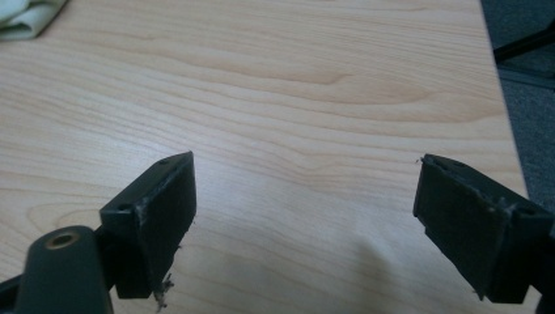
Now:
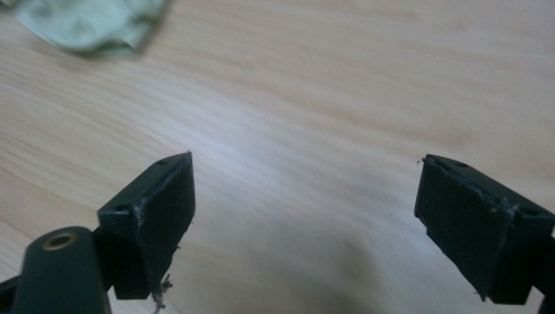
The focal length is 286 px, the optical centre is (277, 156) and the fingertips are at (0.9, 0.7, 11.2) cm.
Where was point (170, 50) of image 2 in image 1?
[74, 31]
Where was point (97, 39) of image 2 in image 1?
out of view
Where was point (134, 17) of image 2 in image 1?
[33, 1]
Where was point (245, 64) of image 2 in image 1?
[148, 38]
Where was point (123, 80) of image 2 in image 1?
[22, 57]
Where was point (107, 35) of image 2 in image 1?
[3, 17]
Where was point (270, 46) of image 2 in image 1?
[172, 21]
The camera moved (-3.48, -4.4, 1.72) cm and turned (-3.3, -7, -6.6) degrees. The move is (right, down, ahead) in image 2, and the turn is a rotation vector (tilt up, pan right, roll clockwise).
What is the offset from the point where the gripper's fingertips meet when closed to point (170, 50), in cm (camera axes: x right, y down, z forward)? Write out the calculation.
Same point in image 1: (74, 31)
Lens distortion: small
Without the rotation = (74, 31) rotated by (3.3, 7, 6.6) degrees = (133, 1)
Parallax in y = 1 - 50 = -49 px
Pixels from centre = 1 - 156 = -155 px
Depth = (focal length × move down - pixels from centre × move ahead) / parallax = (286 × (-4.4) - (-155) × 1.72) / (-49) = (-1258.4 - (-266.6)) / (-49) = -991.8 / (-49) = 20.2 cm
Right of the camera = (x - centre x) × depth / focal length = (170 - 277) × 20.2 / 286 = -7.6 cm
Down from the camera = (y - centre y) × depth / focal length = (50 - 156) × 20.2 / 286 = -7.5 cm
From the fingertips = (right, down, depth) - fingertips = (-7.6, -7.5, 20.2) - (0.9, 0.7, 11.2) = (-8.5, -8.2, 9.0) cm
Between the fingers? no
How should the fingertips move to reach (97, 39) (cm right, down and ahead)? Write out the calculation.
Same point in image 1: out of view, so can't triangulate
Depth ≈ 19.2 cm
Right of the camera ≈ -12.2 cm
Down from the camera ≈ -8.0 cm
From the fingertips = (right, down, depth) - fingertips = (-12.2, -8.0, 19.2) - (0.9, 0.7, 11.2) = (-13.1, -8.7, 8.0) cm
Between the fingers? no
